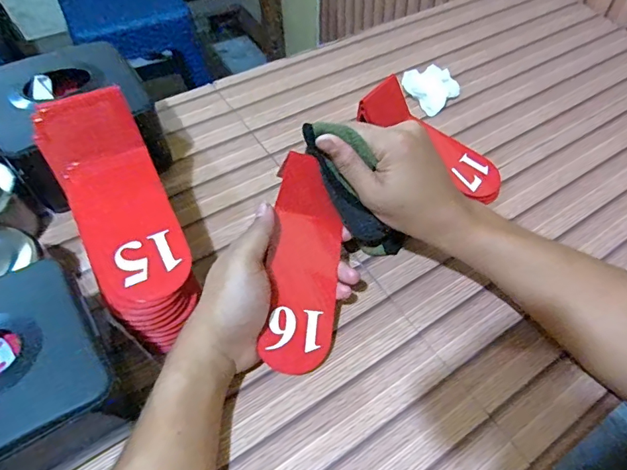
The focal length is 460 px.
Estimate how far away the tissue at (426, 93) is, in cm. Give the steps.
Endpoints: (405, 71), (440, 111)
Physical size: about 6.6 cm
Apparent size = sqrt((440 - 405)^2 + (111 - 71)^2) = 53 px
Depth = focal length * physical size / apparent size = 460 * 6.6 / 53 = 57.3 cm
